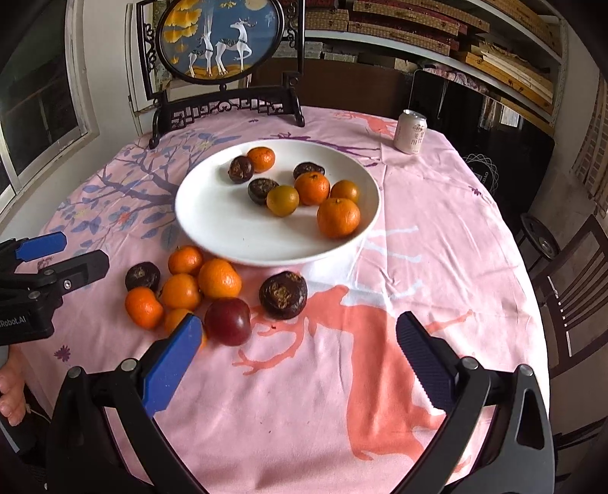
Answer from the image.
<question>Is the white plate seen at (213, 232) nearer to the camera than point (305, 107), or the other way round?</question>
<answer>When point (305, 107) and the white plate seen at (213, 232) are compared by distance to the camera, the closer is the white plate seen at (213, 232).</answer>
<question>For the log: distance between the white plate seen at (213, 232) and point (290, 209)?</question>
<answer>The actual distance between the white plate seen at (213, 232) and point (290, 209) is close to 90 mm.</answer>
<question>In this picture, how far from the camera is the red plum seen at (228, 321)?</question>
<answer>The distance from the camera to the red plum seen at (228, 321) comes out to 161 mm.</answer>
<question>Depth check: is point (338, 328) in front of point (290, 209) from the camera's point of view? Reply YES or NO.</question>
<answer>YES.</answer>
<question>whats closer to the camera point (344, 362) or point (245, 149)</question>
<answer>Weighing point (344, 362) against point (245, 149) for camera distance, the nearer is point (344, 362).</answer>
<question>The red plum seen at (228, 321) is how far from point (390, 309)?</question>
<answer>In the real scene, point (390, 309) and the red plum seen at (228, 321) are separated by 143 mm, point to point.</answer>
